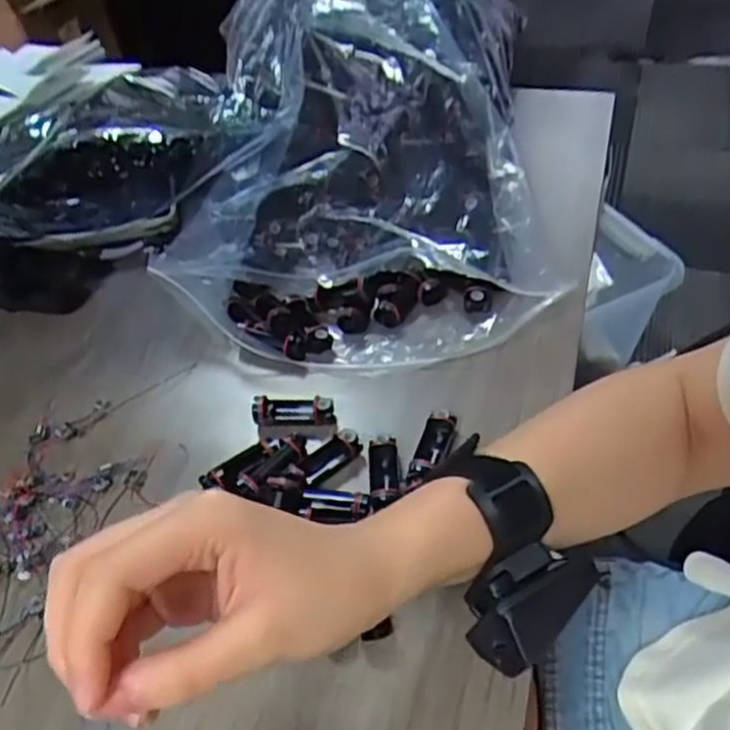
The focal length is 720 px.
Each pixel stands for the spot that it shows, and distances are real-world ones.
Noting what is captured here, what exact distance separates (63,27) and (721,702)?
2190 mm

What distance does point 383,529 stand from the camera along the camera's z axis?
28.5 centimetres

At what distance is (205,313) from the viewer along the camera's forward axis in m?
0.491

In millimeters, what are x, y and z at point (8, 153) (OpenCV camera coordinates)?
(-310, -183, 641)

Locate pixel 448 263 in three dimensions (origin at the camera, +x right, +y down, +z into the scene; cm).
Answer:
(5.4, -6.4, 46.6)

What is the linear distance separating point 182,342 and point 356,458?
15.8 cm

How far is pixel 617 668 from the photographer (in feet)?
1.474

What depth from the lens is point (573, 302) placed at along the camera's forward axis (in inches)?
18.23

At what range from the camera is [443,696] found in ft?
1.055

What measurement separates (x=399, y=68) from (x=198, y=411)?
0.280 meters

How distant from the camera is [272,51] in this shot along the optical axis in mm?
580

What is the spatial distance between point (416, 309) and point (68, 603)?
348 mm

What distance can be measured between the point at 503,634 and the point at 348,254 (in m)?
0.309

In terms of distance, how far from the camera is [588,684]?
1.476 feet

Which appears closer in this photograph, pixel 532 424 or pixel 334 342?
pixel 532 424

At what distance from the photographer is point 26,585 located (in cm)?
37.0

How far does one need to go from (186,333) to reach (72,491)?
0.438 ft

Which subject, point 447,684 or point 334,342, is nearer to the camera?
point 447,684

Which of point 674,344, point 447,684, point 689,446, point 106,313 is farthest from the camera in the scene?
point 674,344

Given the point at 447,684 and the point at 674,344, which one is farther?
the point at 674,344

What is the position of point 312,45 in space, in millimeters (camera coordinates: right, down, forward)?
(-39, -231, 545)

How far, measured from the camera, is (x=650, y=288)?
1.245m

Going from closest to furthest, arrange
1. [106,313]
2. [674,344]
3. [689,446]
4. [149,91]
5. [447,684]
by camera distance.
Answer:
[447,684]
[689,446]
[106,313]
[149,91]
[674,344]
